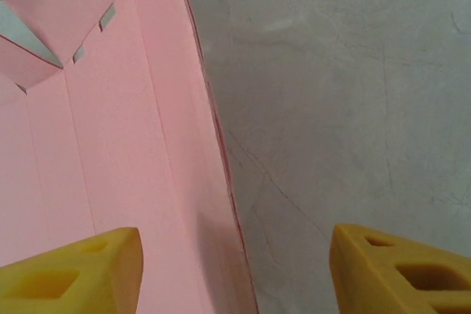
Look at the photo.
Does the paper box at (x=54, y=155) appear on the left or right relative to the tool tip?
left
Is the paper box still farther away than 9 inches along the line the tool tip is pointing? Return a boolean.
false
